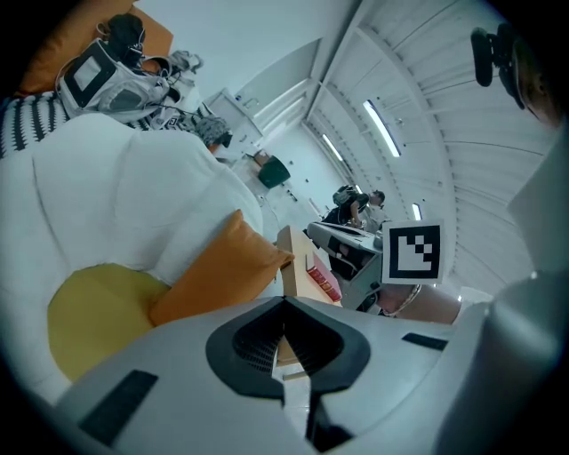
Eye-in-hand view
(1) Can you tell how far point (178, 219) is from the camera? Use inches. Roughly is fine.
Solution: 11 in
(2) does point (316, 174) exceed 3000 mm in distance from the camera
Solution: Yes
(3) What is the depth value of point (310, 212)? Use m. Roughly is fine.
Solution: 3.48 m
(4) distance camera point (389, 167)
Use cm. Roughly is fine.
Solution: 286 cm
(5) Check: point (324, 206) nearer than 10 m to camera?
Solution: Yes
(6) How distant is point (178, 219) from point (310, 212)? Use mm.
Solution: 3364 mm
